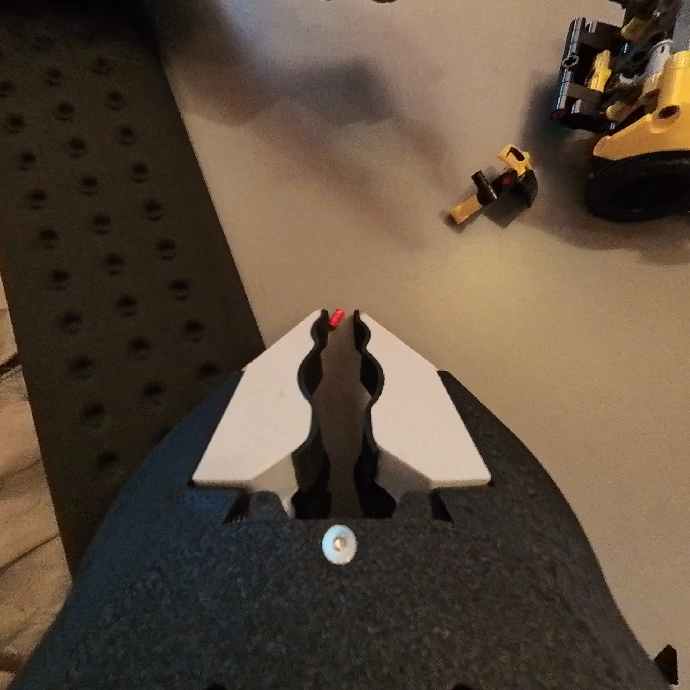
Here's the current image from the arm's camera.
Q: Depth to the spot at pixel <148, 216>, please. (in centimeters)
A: 13.9 cm
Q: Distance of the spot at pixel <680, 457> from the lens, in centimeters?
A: 14.8 cm
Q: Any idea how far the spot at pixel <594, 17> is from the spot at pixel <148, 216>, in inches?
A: 11.3 in
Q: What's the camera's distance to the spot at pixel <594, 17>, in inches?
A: 7.0 in
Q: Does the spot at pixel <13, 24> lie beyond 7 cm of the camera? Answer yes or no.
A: yes
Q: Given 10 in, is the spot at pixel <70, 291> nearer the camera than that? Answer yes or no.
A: yes
